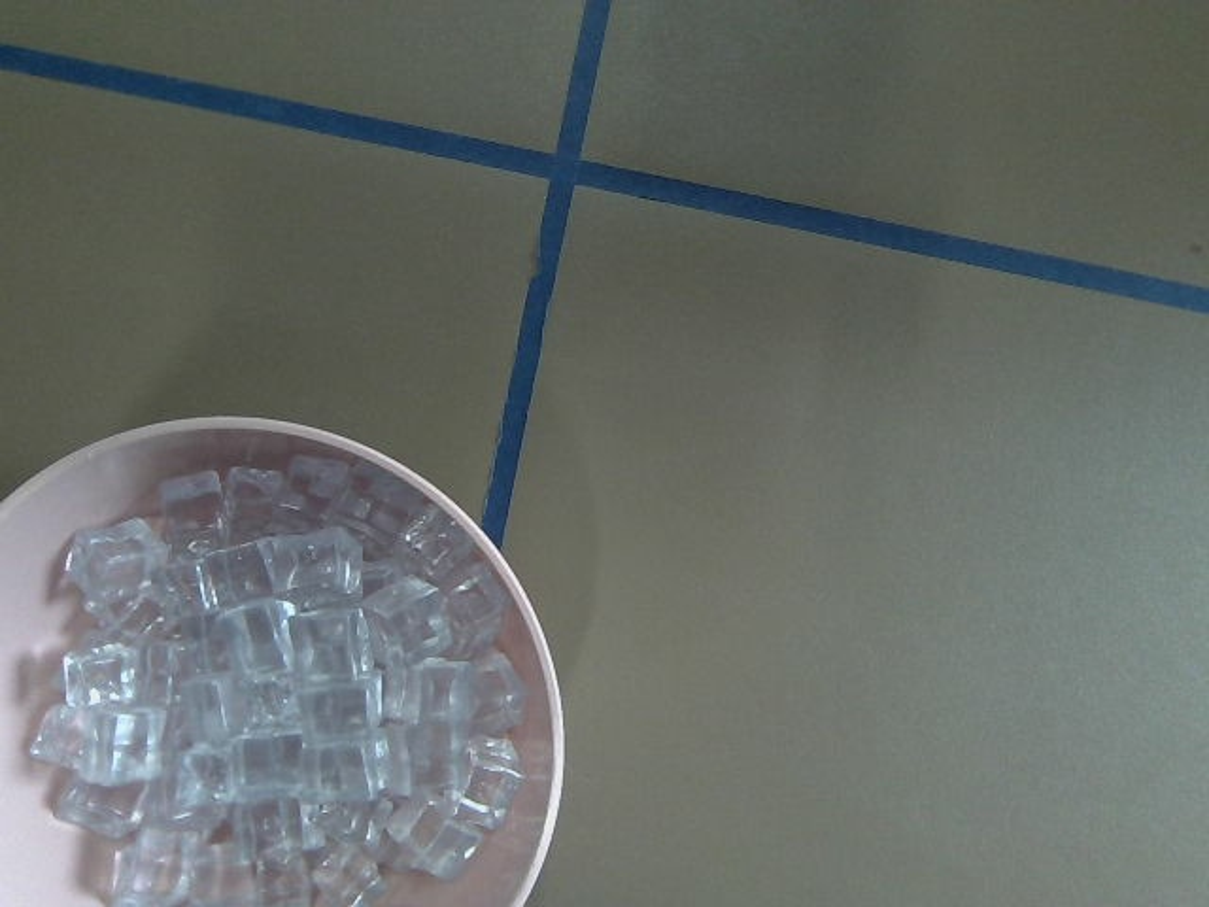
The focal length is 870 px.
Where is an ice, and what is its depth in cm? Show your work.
Pixel: (191, 499)
Edge pixels: (188, 475), (197, 555)
Size in the image = √((197 - 188)² + (555 - 475)²) = 81 px
Actual size ≈ 2.9 cm
Depth = focal length × actual size / size in the image = 870 × 2.9 / 81 = 31.1 cm
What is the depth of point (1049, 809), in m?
0.37
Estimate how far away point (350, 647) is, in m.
0.30
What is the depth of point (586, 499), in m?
0.36
